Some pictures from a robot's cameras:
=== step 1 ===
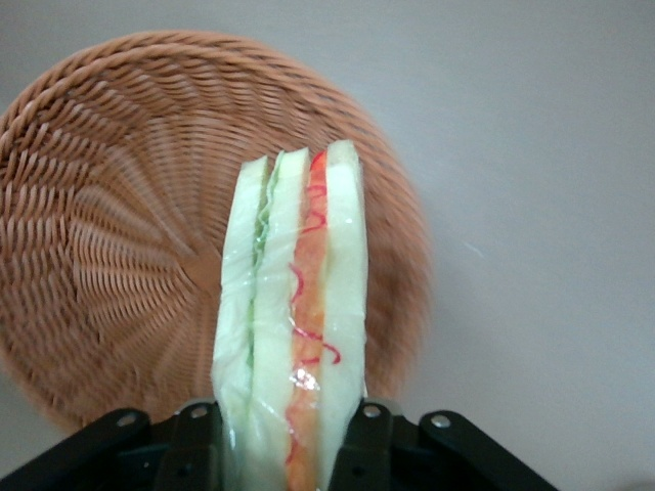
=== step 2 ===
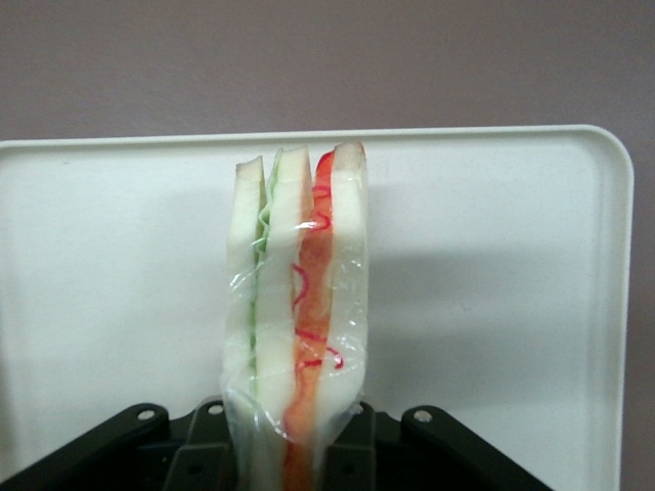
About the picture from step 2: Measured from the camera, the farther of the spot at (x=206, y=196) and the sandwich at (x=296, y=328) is the spot at (x=206, y=196).
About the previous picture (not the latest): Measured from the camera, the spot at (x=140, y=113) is 26.5 centimetres away.
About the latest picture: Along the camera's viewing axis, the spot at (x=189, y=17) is 22.1 centimetres out.
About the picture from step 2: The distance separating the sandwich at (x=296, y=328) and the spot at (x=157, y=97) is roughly 18.0 centimetres.
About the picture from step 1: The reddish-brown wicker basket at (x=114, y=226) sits 29.1 centimetres from the camera.
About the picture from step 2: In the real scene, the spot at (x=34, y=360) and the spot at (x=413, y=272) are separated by 23.1 centimetres, point to point.
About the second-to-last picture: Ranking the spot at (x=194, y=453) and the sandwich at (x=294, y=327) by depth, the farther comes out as the sandwich at (x=294, y=327).
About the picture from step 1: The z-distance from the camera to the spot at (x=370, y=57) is 27.1 centimetres.
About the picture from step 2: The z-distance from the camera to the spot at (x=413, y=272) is 24.3 centimetres.
